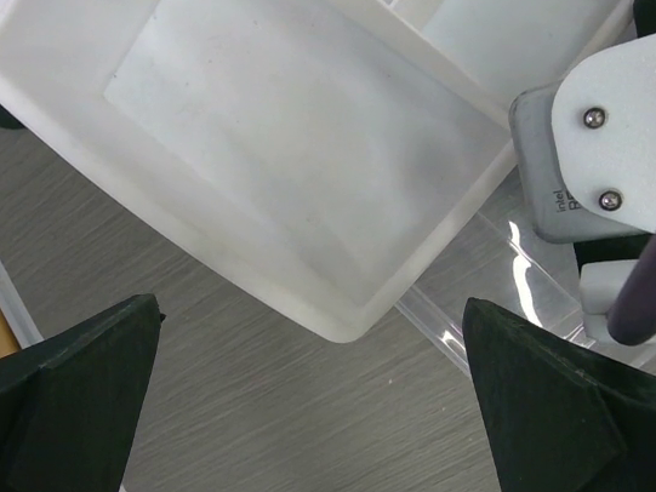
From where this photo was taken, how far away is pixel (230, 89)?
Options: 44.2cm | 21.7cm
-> 21.7cm
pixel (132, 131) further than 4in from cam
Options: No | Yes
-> Yes
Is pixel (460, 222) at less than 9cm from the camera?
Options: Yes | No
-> No
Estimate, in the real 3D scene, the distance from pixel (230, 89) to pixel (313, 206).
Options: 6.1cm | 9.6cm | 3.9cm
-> 6.1cm
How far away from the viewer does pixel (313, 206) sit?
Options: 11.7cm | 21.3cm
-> 21.3cm
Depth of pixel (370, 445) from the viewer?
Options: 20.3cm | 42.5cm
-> 42.5cm
